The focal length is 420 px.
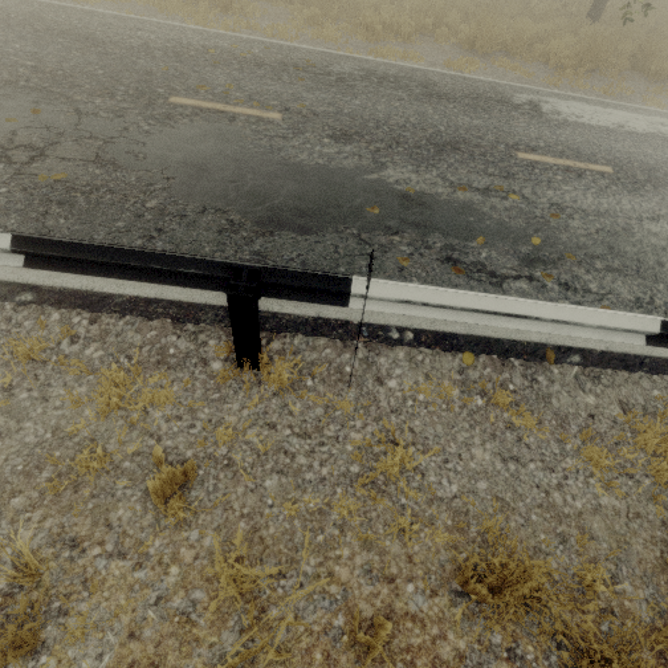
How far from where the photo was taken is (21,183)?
4.81m

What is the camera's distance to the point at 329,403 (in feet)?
11.6

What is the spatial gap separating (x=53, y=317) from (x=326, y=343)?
92.5 inches

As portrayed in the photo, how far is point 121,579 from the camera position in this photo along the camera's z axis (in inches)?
103

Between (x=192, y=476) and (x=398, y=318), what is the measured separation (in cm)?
224

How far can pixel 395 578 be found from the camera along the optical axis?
2680 millimetres

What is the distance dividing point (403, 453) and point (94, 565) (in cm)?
213

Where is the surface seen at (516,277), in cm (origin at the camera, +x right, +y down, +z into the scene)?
(202, -61, 455)

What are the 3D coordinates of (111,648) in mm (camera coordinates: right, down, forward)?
(-1230, 1766, 2377)

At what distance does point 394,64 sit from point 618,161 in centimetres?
476

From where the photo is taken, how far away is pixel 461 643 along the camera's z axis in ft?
8.05

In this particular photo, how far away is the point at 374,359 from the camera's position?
152 inches

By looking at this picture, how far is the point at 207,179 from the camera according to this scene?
5.16 m

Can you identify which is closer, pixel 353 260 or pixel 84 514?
pixel 84 514

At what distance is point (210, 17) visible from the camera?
32.3 ft

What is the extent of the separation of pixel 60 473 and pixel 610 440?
14.2 feet

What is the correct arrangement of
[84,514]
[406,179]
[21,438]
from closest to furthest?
[84,514]
[21,438]
[406,179]

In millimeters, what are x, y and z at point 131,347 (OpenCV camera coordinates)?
(-1690, 134, 3748)

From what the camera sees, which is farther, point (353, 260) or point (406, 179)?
point (406, 179)

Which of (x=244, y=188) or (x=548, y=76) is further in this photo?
(x=548, y=76)

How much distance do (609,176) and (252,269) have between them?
235 inches

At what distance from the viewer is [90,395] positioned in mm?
3445

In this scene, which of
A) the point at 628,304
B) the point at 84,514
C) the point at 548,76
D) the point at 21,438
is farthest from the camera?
the point at 548,76
